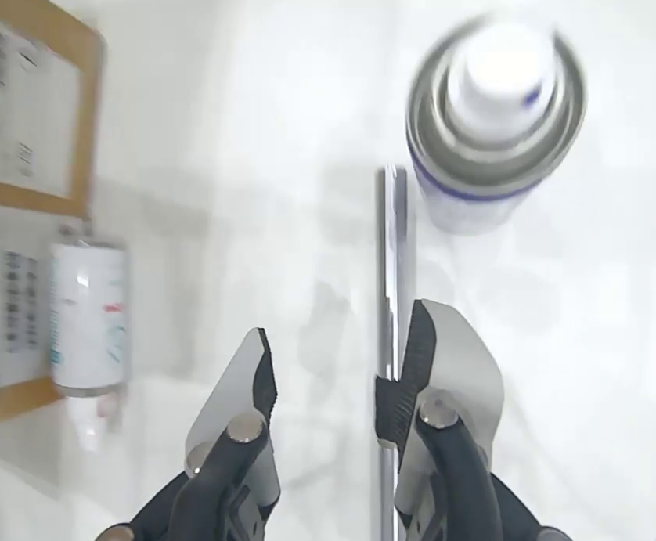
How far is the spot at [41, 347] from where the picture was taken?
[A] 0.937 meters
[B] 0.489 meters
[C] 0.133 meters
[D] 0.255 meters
[D]
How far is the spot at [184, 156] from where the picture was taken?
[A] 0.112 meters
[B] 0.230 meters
[B]
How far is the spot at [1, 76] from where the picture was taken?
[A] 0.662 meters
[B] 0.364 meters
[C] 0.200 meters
[C]
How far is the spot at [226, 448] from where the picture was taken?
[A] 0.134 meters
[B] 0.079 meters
[B]
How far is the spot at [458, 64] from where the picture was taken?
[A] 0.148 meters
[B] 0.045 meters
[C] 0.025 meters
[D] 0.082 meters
[D]
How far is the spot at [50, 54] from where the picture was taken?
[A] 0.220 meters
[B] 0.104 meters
[A]
